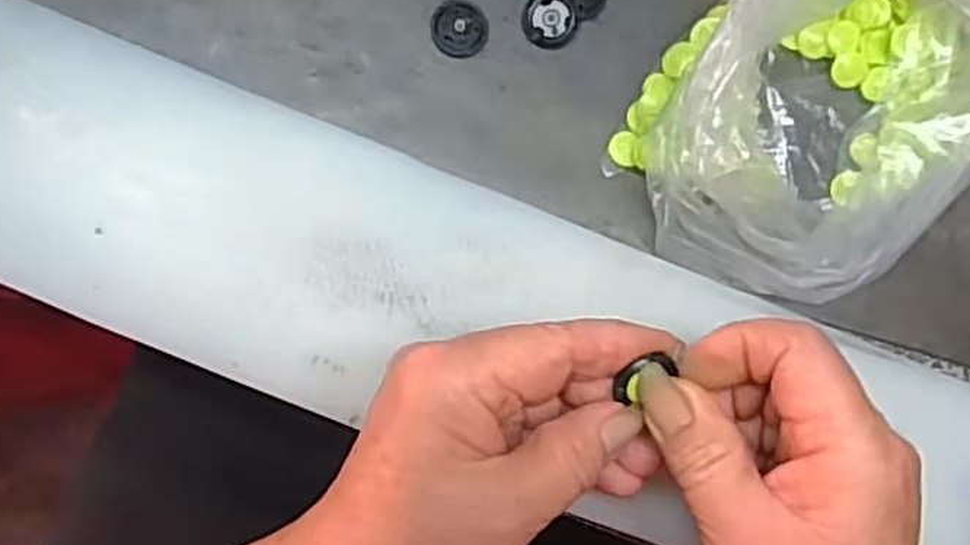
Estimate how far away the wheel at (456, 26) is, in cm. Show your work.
Endpoints: (458, 0), (458, 59)
Real span ≈ 2.2 cm
Span in the image = 59 - 0 = 59 px
Focal length ≈ 890 px
Distance = focal length · real span / span in the image = 890 · 2.2 / 59 = 33.2 cm
